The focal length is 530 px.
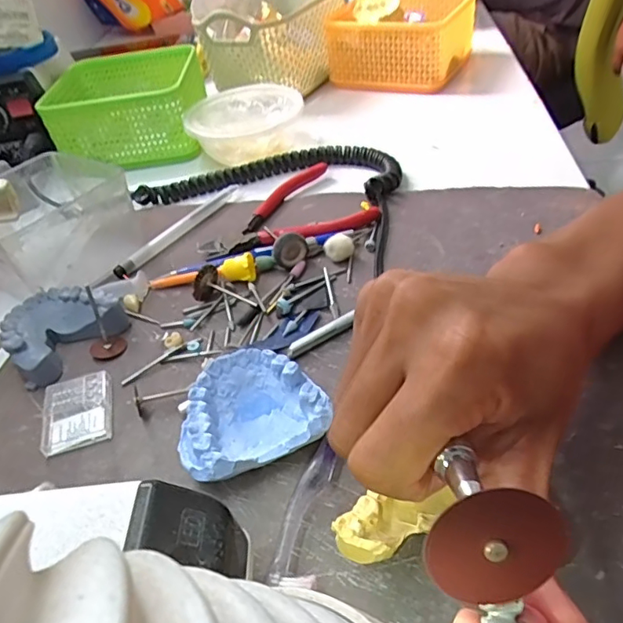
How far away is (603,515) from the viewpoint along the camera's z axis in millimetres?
207

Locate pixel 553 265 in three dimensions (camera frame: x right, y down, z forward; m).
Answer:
(0.102, -0.019, 0.223)

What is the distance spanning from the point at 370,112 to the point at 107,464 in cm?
48.8

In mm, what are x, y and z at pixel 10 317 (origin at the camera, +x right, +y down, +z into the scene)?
(-180, 4, 328)

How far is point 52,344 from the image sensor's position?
33.2cm

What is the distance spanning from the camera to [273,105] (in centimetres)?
48.3

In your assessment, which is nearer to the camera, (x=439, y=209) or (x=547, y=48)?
(x=439, y=209)

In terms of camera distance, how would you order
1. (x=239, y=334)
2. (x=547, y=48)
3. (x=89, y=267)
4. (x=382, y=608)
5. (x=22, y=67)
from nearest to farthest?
(x=382, y=608), (x=239, y=334), (x=89, y=267), (x=22, y=67), (x=547, y=48)

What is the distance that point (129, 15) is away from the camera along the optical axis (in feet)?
2.649

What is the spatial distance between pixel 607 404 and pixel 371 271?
0.524ft

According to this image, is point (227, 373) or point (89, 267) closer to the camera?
point (227, 373)

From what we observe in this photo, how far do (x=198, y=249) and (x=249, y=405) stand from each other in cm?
15.9

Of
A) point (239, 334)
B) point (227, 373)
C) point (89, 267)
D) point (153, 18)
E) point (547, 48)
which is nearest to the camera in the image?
point (227, 373)

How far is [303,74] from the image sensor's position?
22.12 inches

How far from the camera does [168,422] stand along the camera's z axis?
27.8 cm

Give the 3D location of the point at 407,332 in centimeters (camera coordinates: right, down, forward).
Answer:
(3.0, 0.7, 16.4)

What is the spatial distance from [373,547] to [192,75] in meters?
0.498

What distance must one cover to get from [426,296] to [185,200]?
335 millimetres

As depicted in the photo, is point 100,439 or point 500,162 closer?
point 100,439

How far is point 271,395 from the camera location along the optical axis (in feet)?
0.860

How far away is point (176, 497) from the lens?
0.174 metres

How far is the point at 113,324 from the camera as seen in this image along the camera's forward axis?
1.067ft

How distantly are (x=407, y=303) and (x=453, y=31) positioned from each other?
58.7 centimetres
